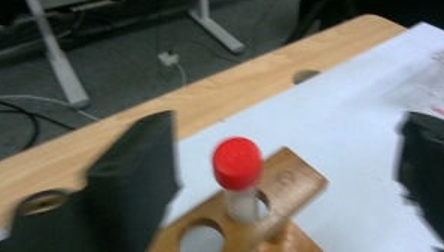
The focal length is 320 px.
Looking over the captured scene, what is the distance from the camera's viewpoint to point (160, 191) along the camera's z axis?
0.084m

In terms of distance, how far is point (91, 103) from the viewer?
52.72 inches

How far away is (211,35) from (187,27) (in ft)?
0.501

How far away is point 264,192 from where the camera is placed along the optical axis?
0.175 m

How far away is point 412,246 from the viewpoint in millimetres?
234

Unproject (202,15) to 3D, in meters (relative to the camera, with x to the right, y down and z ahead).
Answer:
(-0.102, -0.590, 1.746)

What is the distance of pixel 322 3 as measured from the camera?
1392 millimetres

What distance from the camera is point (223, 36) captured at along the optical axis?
1.634 metres

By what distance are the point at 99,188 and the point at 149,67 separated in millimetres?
1496

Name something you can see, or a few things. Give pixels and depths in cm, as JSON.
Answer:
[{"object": "wooden rack", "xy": [240, 239], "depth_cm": 15.7}]

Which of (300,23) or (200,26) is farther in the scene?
(200,26)

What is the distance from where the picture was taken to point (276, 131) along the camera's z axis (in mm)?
328

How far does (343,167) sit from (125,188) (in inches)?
10.28

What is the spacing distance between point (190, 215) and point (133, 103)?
121.6 centimetres

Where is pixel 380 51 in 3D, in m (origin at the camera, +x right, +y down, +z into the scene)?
(0.225, -0.106, 0.435)

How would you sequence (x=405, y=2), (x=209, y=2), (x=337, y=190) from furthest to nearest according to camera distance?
(x=209, y=2)
(x=405, y=2)
(x=337, y=190)

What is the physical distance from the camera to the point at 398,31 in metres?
0.515

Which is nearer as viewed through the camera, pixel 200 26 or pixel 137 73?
pixel 137 73
